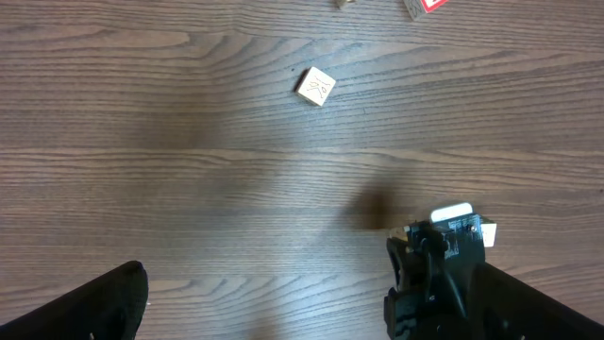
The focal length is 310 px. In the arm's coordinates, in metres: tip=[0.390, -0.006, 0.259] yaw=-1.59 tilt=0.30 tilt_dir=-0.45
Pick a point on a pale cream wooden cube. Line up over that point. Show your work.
Pale cream wooden cube: pixel (317, 83)
Spot straight below the gripper: (273, 157)
Error right in the picture ≈ 0.045 m
Error up in the picture ≈ 0.081 m
Picture right, in the arm's axes = (cos(yaw), sin(yaw)) = (cos(-1.59), sin(-1.59)) = (-0.019, -1.000)
Picture up, in the arm's axes = (-sin(yaw), cos(yaw)) = (1.000, -0.019)
Move = error right · picture right + error up · picture up = 0.045 · (-0.019, -1.000) + 0.081 · (1.000, -0.019) = (0.080, -0.047) m
Target = tip + move = (0.390, -0.006) + (0.080, -0.047) = (0.470, -0.053) m
Distance to move = √(0.080² + (-0.047)²) = 0.093 m
Lined up already (within 0.02 m)? 0.093 ≥ 0.02, so no
